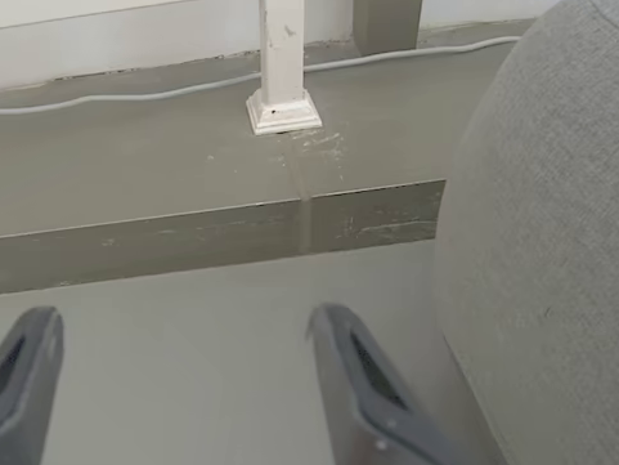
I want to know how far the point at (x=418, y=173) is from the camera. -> approx. 642 mm
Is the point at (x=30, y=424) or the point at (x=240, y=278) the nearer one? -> the point at (x=30, y=424)
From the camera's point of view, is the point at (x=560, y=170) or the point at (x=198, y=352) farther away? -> the point at (x=198, y=352)
